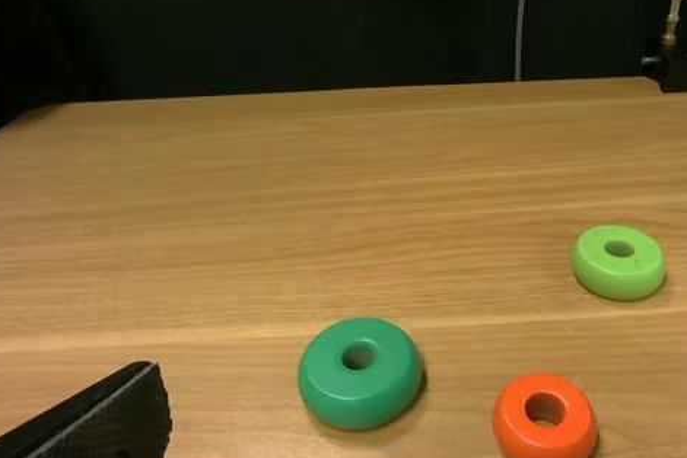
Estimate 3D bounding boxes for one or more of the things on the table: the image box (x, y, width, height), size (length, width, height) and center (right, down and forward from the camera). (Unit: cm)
- dark green ring: [298, 318, 124, 112]; [5.3, 5.0, 2.1]; [0.9, 7.0, 27.5] cm

